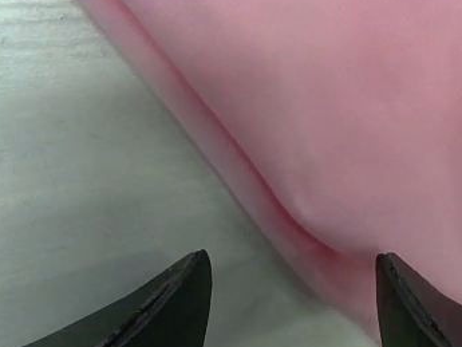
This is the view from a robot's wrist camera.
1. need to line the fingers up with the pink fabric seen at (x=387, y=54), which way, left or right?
From what I can see, right.
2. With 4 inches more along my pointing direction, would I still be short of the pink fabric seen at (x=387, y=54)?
No.
